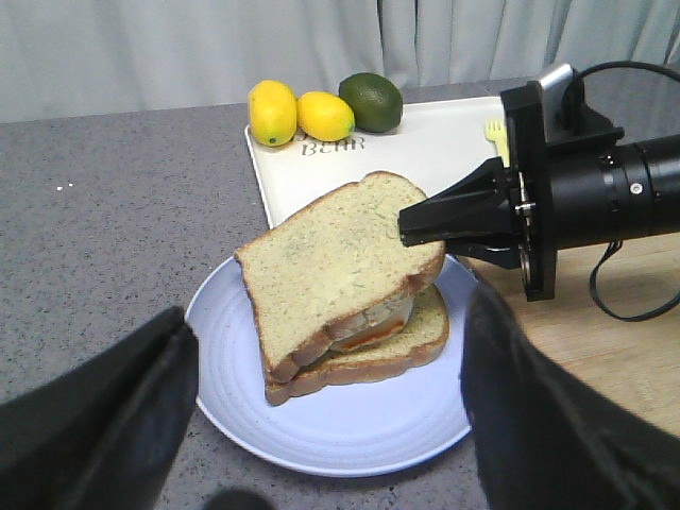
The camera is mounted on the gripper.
**Question:** The point at (158, 153) vs the point at (401, 298), which is nearer the lens? Answer in JSON.
**Answer:** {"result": "point at (401, 298)"}

**Question:** What's the camera's distance to the point at (429, 19)? In cm, please. Round it. Answer in JSON.
**Answer:** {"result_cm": 73}

**Question:** Checking: how far is the point at (655, 232) from my camera right now? In cm, please. Round it. Answer in JSON.
**Answer:** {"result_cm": 29}

**Question:** how far is it the point at (611, 139) to the point at (158, 153)
In cm, please. Round it. Answer in JSON.
**Answer:** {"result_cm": 48}

**Question:** I'd like the distance from the camera to the point at (488, 172). In cm, please. Round it. Answer in JSON.
**Answer:** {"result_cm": 32}

**Question:** How far is the point at (429, 19) to the point at (551, 166)? In cm, please. Round it. Answer in JSON.
**Answer:** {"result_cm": 50}

**Question:** Check: the point at (611, 139) nearer than 50 cm to camera? Answer in JSON.
**Answer:** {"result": true}

